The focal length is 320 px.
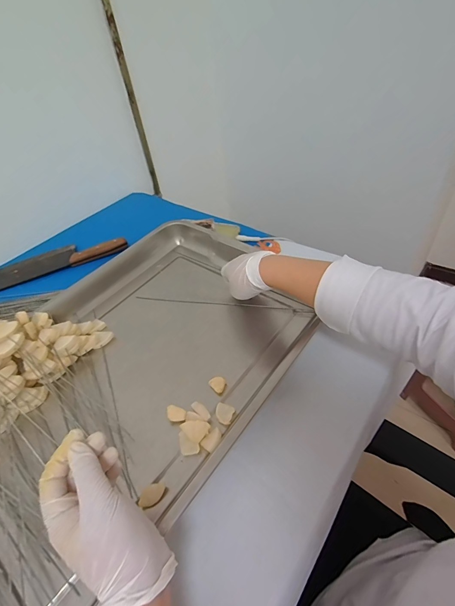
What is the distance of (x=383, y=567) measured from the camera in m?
0.384

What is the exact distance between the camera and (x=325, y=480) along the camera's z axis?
1.171ft

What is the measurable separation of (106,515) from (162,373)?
242mm

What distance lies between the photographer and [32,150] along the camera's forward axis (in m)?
0.754

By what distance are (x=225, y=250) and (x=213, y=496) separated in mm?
411

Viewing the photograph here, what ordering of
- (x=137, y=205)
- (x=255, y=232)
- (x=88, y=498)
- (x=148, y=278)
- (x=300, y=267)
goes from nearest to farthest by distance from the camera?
(x=88, y=498)
(x=300, y=267)
(x=148, y=278)
(x=255, y=232)
(x=137, y=205)

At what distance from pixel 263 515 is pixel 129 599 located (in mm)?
166

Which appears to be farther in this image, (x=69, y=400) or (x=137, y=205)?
(x=137, y=205)

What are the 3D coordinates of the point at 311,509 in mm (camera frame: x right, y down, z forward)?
(91, 225, 343)

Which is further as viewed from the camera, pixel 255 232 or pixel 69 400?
pixel 255 232

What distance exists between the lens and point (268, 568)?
0.316 metres

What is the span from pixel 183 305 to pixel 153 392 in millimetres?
171

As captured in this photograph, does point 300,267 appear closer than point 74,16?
Yes

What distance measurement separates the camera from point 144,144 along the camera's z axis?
920 millimetres

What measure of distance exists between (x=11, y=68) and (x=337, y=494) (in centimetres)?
97.1

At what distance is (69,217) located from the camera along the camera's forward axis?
2.814 ft

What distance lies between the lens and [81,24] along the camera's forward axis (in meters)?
0.707

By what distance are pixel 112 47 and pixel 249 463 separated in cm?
94.7

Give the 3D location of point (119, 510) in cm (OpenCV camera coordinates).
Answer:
(-8.3, 16.1, 24.4)

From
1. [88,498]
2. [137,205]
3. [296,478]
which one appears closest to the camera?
[88,498]

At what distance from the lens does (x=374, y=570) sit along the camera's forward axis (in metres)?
0.384

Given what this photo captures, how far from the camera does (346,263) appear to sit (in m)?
0.384

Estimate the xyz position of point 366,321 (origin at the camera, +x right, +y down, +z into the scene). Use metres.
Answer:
(0.161, 0.022, 0.366)
